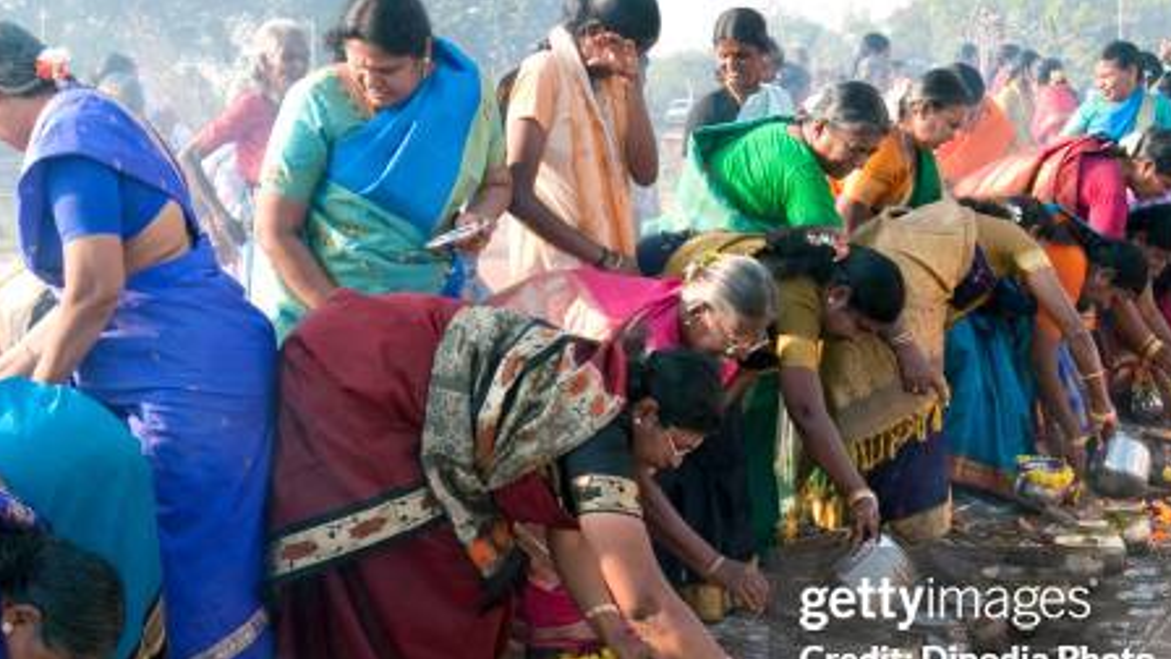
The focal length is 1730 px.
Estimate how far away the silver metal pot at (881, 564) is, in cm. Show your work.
Edge pixels: (836, 571), (915, 571)
Physical size ≈ 24.2 cm
Size in pixels = 915 - 836 = 79 px
Distance = focal length * physical size / size in pixels = 1730 * 24.2 / 79 = 529.9 cm
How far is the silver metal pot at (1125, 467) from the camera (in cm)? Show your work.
Edge pixels: (1121, 429), (1121, 498)
Physical size ≈ 27.7 cm
Size in pixels = 498 - 429 = 69 px
Distance = focal length * physical size / size in pixels = 1730 * 27.7 / 69 = 694.5 cm
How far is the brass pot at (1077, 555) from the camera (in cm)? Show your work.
Edge pixels: (1056, 553), (1111, 553)
Physical size ≈ 19.4 cm
Size in pixels = 1111 - 1056 = 55 px
Distance = focal length * physical size / size in pixels = 1730 * 19.4 / 55 = 610.2 cm
